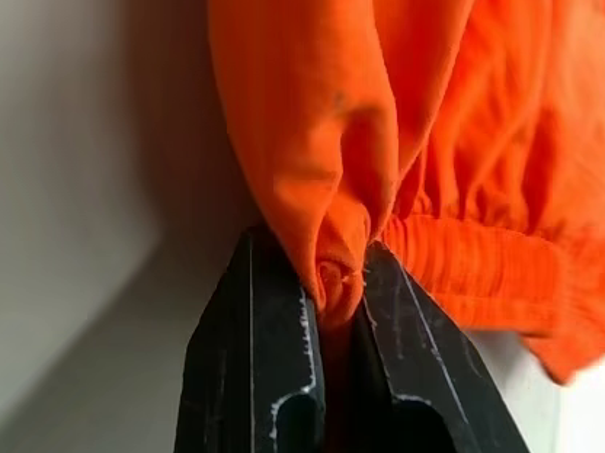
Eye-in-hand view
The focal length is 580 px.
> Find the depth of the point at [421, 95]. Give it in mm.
79 millimeters
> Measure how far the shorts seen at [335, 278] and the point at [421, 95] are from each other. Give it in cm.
2.8 centimeters
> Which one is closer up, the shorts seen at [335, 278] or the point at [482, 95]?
The shorts seen at [335, 278]
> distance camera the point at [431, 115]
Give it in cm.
8.1 centimeters
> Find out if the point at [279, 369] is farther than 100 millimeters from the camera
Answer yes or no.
No
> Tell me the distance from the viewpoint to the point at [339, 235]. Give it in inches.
2.8 inches
